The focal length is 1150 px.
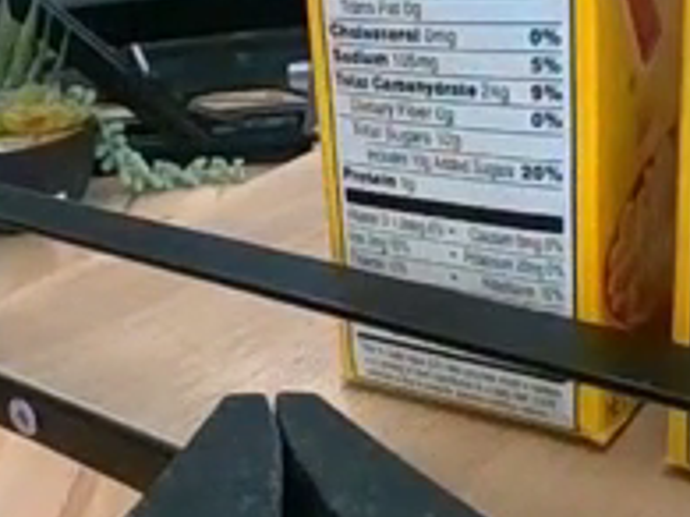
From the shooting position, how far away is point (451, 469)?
16.4cm

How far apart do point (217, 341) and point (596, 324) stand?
76 mm

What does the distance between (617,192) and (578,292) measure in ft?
0.046

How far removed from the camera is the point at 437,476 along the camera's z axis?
0.538ft

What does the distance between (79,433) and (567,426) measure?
0.259ft

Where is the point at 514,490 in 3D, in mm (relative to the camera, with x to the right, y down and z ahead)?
(22, 31, 158)

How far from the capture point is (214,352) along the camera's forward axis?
0.204 meters

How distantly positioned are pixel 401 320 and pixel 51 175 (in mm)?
551

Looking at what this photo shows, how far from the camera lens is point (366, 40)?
0.161m

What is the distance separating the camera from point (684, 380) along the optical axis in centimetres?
13.7

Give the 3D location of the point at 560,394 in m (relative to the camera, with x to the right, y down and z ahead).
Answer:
(0.029, 0.019, 0.166)

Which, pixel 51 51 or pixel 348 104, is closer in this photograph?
pixel 348 104

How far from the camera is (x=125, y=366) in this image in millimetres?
203

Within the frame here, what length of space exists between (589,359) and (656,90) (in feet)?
0.129

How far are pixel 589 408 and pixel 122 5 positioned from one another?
1015mm

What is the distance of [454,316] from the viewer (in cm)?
15.2

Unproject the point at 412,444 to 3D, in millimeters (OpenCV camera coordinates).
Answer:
(9, 27, 172)

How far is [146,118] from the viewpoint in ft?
2.503

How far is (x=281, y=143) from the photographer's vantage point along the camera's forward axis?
0.768 meters
